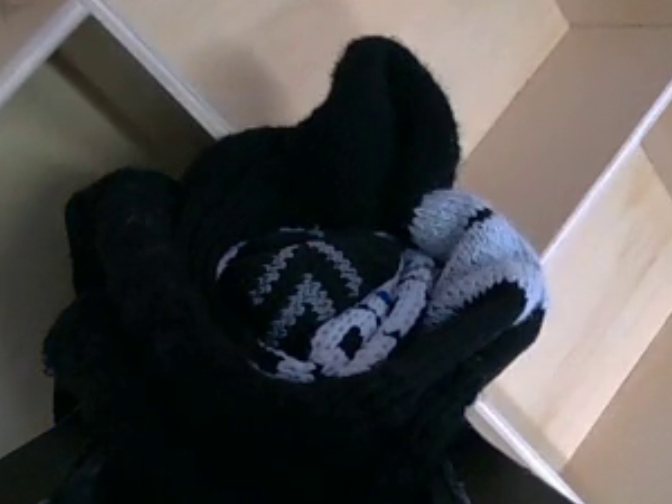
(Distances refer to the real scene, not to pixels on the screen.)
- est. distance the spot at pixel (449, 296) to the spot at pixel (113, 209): 51mm
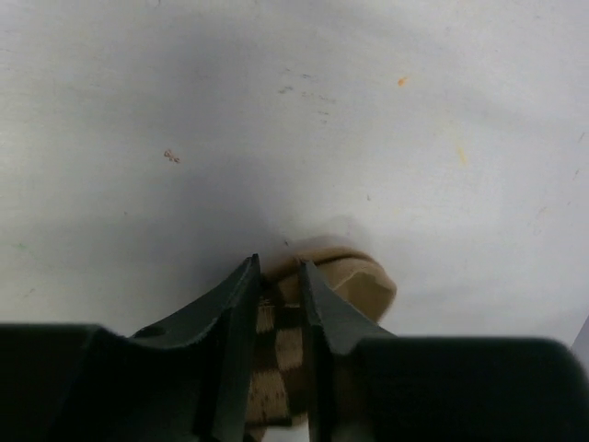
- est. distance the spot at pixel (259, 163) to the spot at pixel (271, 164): 5mm
